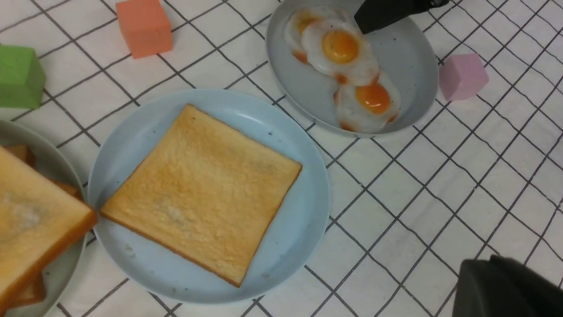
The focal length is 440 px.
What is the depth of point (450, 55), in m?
0.53
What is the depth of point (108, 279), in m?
0.32
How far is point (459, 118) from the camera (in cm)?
48.8
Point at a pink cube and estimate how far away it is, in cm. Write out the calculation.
Location: (464, 79)
Endpoints: (452, 55), (471, 96)
Size in pixels = sqrt((471 - 452)^2 + (96 - 55)^2) = 45 px
Physical size ≈ 5.1 cm
Distance from the camera = focal length * physical size / size in pixels = 440 * 5.1 / 45 = 49.9 cm
